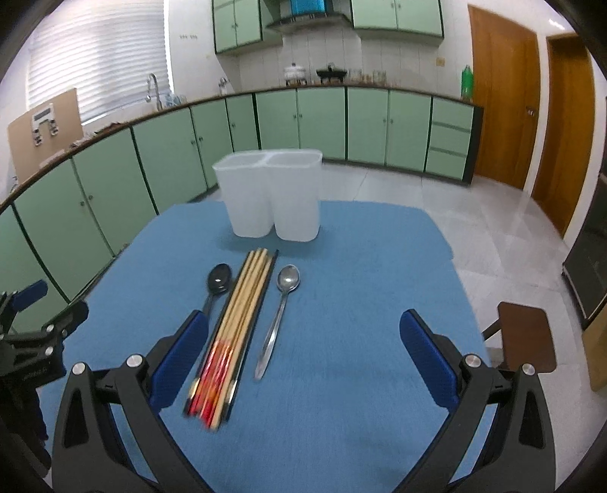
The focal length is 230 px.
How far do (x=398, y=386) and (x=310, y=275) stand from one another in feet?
0.56

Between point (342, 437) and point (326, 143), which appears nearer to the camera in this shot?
point (342, 437)

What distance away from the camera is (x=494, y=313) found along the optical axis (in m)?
0.72

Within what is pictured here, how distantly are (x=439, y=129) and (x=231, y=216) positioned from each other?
1884mm

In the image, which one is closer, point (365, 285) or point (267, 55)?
point (365, 285)

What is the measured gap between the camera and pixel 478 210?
135.5 cm

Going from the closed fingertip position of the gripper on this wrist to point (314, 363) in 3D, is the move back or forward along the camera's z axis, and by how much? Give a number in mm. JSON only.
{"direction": "forward", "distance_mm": 73}

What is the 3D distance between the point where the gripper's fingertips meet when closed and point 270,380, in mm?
110

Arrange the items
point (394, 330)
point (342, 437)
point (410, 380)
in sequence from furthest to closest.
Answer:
point (394, 330), point (410, 380), point (342, 437)

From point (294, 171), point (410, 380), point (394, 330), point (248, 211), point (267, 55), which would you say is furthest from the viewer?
point (267, 55)

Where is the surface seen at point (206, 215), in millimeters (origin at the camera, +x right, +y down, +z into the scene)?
(-196, -64, 432)

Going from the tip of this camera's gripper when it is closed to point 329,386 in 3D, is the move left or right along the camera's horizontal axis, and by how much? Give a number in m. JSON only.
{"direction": "right", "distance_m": 0.021}

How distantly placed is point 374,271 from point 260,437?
0.23 metres

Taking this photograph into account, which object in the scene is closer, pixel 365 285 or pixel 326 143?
pixel 365 285

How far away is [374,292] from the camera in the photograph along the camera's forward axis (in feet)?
0.87

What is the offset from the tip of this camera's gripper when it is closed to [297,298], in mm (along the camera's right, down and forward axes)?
(-9, 22, 137)

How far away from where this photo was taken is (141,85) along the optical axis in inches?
48.40

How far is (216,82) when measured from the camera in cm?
195.7

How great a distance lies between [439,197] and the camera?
4.911ft

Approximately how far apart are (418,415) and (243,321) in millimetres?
201

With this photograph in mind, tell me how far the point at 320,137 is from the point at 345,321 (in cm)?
204.7

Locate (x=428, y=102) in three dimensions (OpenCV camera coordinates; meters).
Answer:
(0.975, -1.147, 1.378)

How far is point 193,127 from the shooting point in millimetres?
1384

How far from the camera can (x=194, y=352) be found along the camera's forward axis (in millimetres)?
88

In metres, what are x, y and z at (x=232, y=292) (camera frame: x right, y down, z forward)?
(-0.088, 0.054, 0.271)

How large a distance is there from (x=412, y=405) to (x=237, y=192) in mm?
327

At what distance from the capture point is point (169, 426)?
142 millimetres
